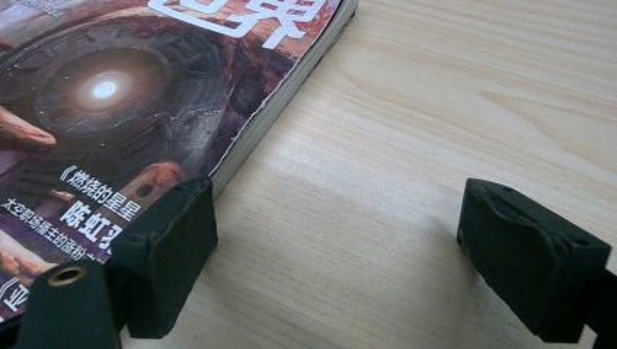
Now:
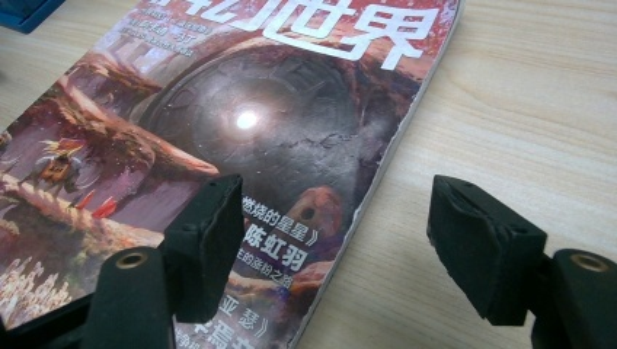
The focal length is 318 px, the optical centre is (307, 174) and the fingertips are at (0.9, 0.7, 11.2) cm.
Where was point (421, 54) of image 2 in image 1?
[303, 35]
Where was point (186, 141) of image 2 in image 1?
[25, 106]
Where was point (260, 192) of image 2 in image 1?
[97, 166]
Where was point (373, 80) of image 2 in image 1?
[251, 58]
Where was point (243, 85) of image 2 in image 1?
[111, 52]
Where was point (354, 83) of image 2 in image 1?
[231, 59]
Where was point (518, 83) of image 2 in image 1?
[401, 76]
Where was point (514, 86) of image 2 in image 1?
[396, 78]
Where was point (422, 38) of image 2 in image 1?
[308, 21]
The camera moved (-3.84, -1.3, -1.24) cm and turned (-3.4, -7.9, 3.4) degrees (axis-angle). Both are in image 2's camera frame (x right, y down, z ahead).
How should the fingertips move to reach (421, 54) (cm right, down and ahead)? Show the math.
In image 1: (303, 35)
Lens distortion: small
Corrected for the turn = (303, 35) rotated by (3.4, 7.9, -3.4) degrees = (338, 10)
Shift in x = 338 - 421 = -83 px
Pixels from centre = 338 - 307 = 31 px
Depth = (focal length * move right - pixels from centre * move ahead) / shift = (318 * (-3.84) - 31 * (-1.24)) / (-83) = (-1221.12 - (-38.44)) / (-83) = -1182.68 / (-83) = 14.2 cm
Right of the camera = (x - centre x) * depth / focal length = (421 - 307) * 14.2 / 318 = 5.1 cm
Down from the camera = (y - centre y) * depth / focal length = (54 - 174) * 14.2 / 318 = -5.4 cm
From the fingertips = (right, down, depth) - fingertips = (5.1, -5.4, 14.2) - (0.9, 0.7, 11.2) = (4.2, -6.1, 3.0) cm
Between the fingers? no
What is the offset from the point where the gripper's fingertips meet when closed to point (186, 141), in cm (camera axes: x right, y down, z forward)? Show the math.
In image 1: (25, 106)
Lens distortion: small
Corrected for the turn = (25, 106) rotated by (3.4, 7.9, -3.4) degrees = (89, 108)
Shift in x = 89 - 186 = -97 px
Pixels from centre = 89 - 307 = -218 px
Depth = (focal length * move right - pixels from centre * move ahead) / shift = (318 * (-3.84) - (-218) * (-1.24)) / (-97) = (-1221.12 - 270.32) / (-97) = -1491.44 / (-97) = 15.4 cm
Right of the camera = (x - centre x) * depth / focal length = (186 - 307) * 15.4 / 318 = -5.9 cm
Down from the camera = (y - centre y) * depth / focal length = (141 - 174) * 15.4 / 318 = -1.6 cm
From the fingertips = (right, down, depth) - fingertips = (-5.9, -1.6, 15.4) - (0.9, 0.7, 11.2) = (-6.8, -2.3, 4.2) cm
Between the fingers? no
